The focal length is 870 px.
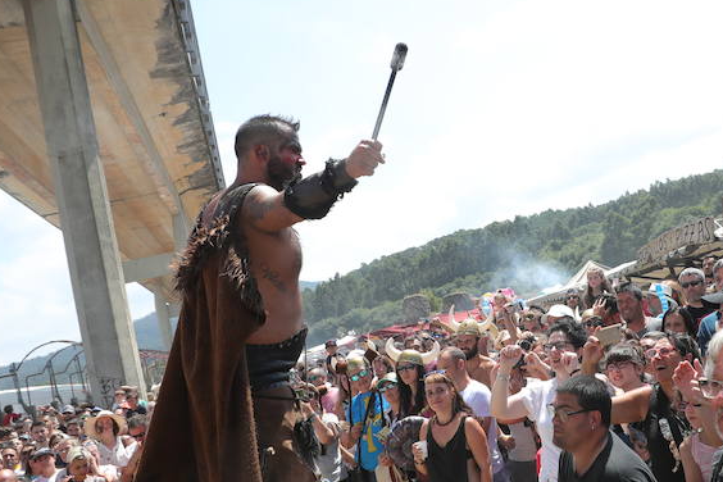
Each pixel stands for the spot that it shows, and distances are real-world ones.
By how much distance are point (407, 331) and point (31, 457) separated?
13665 millimetres

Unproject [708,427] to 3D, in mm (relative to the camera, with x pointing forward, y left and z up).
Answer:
(3863, -1616, -869)

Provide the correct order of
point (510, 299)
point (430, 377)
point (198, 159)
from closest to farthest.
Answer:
point (430, 377), point (510, 299), point (198, 159)

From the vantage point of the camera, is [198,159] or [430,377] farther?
[198,159]

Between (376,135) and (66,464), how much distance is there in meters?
8.78

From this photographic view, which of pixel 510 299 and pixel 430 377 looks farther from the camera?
pixel 510 299

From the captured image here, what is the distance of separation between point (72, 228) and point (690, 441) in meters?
14.9

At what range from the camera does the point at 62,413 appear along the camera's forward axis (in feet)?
65.0

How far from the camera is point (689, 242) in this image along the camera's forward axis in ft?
61.2

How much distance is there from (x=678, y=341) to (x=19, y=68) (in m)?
18.9

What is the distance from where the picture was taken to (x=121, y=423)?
484 inches

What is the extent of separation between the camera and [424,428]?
6.60 meters

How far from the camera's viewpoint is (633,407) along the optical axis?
177 inches

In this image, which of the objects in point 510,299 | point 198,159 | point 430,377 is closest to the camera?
point 430,377

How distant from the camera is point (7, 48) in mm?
20811

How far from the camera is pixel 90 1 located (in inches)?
781

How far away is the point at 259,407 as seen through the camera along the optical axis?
2936 millimetres

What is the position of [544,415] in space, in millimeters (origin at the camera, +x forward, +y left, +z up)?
(4722, -1022, -958)

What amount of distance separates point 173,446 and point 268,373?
421 millimetres

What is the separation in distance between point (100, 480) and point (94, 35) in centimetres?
1409

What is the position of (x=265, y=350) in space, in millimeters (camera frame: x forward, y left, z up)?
(3002, 292, -357)

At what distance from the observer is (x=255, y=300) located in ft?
9.16
